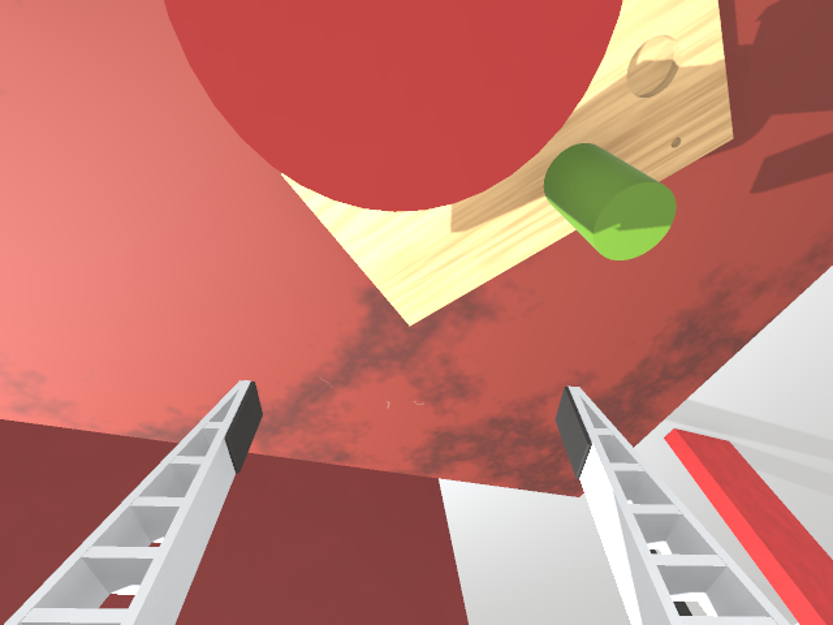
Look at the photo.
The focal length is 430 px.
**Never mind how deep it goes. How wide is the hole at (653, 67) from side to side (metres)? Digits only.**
0.024

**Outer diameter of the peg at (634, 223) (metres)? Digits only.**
0.033

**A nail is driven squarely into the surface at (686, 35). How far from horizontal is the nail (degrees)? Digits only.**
90

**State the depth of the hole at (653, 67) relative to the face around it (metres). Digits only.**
0.005

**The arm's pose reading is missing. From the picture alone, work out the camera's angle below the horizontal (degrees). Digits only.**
52

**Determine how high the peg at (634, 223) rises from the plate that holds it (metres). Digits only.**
0.051

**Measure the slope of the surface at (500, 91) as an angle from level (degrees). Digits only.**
0

